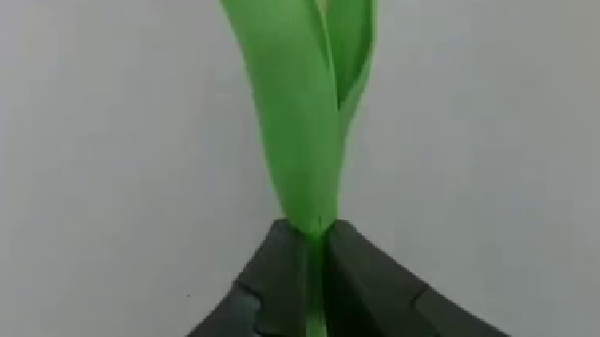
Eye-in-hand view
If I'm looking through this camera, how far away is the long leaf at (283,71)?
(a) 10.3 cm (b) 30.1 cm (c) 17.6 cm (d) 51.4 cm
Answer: a
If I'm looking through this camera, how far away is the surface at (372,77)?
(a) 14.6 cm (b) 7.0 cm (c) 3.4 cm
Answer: a
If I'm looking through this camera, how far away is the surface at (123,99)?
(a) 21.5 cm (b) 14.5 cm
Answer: b
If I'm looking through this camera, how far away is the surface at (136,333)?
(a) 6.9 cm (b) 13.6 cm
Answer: b
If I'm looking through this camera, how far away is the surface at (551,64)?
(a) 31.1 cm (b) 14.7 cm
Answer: b
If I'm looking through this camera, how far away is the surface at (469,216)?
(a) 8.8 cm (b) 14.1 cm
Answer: b
